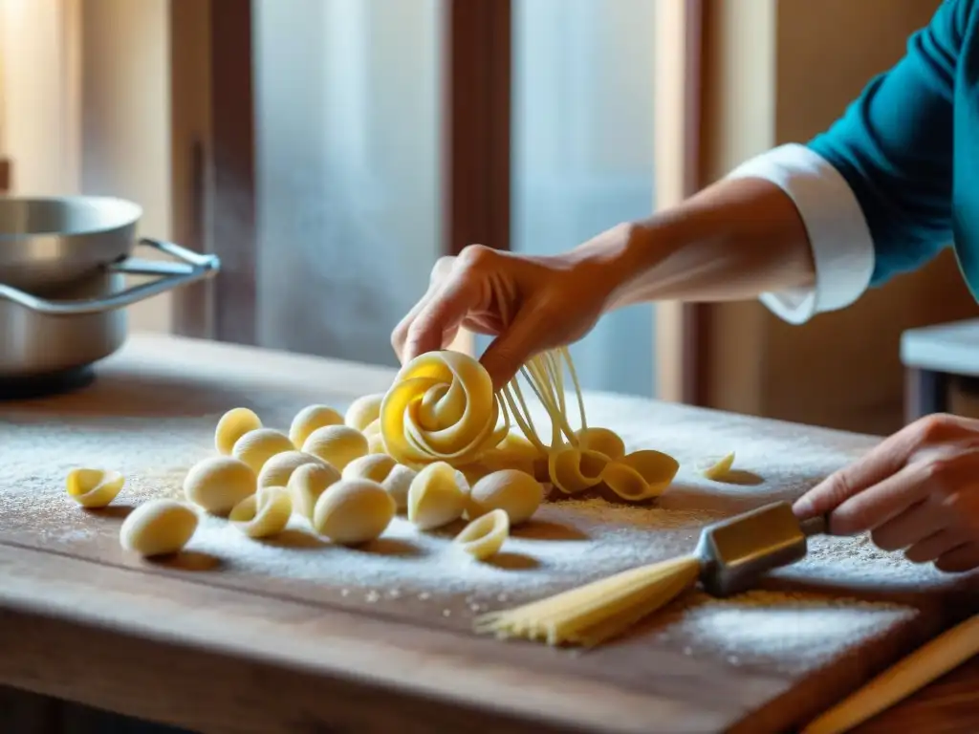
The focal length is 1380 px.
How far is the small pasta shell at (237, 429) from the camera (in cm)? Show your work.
Opposite edges: (215, 449), (256, 414)
Real size ~ 4.7 cm
Size in the image = sqrt((256 - 215)**2 + (449 - 414)**2) = 54 px
Distance from the camera = focal length * real size / size in the image = 1380 * 4.7 / 54 = 120.1 cm
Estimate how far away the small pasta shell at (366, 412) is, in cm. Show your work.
Opposite edges: (346, 425), (383, 394)
Real size ~ 4.2 cm
Size in the image = sqrt((383 - 346)**2 + (425 - 394)**2) = 48 px
Distance from the camera = focal length * real size / size in the image = 1380 * 4.2 / 48 = 120.8 cm
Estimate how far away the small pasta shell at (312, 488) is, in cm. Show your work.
Opposite edges: (327, 464), (295, 513)
Real size ~ 4.3 cm
Size in the image = sqrt((327 - 295)**2 + (513 - 464)**2) = 59 px
Distance from the camera = focal length * real size / size in the image = 1380 * 4.3 / 59 = 100.6 cm
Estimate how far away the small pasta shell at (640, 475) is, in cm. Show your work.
Opposite edges: (601, 474), (676, 474)
Real size ~ 6.0 cm
Size in the image = 676 - 601 = 75 px
Distance from the camera = focal length * real size / size in the image = 1380 * 6.0 / 75 = 110.4 cm
